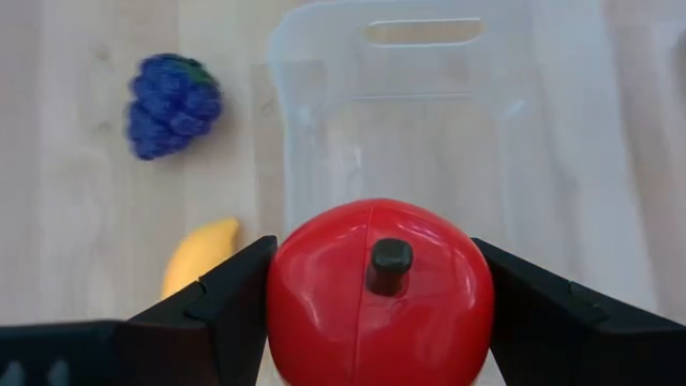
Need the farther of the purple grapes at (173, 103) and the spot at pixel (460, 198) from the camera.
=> the spot at pixel (460, 198)
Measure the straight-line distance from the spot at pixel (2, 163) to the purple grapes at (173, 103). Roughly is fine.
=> 139 millimeters
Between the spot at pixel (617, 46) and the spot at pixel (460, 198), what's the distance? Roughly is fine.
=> 146 millimeters
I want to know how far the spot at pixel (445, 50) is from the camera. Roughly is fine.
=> 224 millimeters
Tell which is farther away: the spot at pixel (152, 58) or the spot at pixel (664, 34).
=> the spot at pixel (664, 34)
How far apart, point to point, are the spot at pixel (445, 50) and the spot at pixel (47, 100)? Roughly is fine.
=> 263 millimeters
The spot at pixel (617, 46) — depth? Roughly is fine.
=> 223 millimeters
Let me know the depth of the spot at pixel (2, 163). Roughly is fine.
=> 222 millimeters
